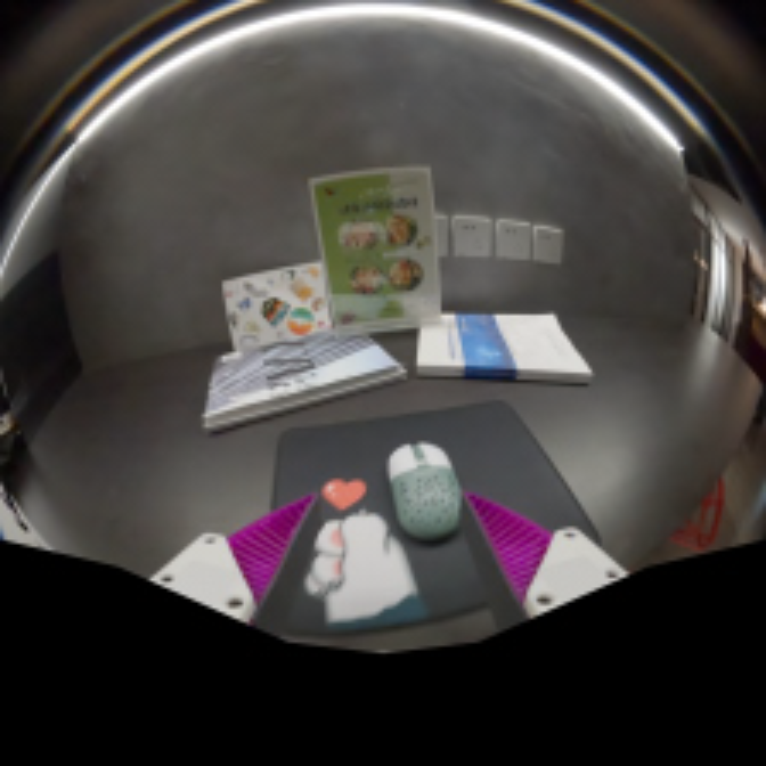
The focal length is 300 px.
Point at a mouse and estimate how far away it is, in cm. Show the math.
Pixel: (425, 490)
Edge pixels: (393, 498), (457, 485)
Apparent size = sqrt((457 - 393)**2 + (498 - 485)**2) = 65 px
True size ~ 5.6 cm
Distance from the camera = focal length * true size / apparent size = 300 * 5.6 / 65 = 25.8 cm
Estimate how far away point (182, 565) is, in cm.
6.9
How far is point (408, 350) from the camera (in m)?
0.54
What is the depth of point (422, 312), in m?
0.57
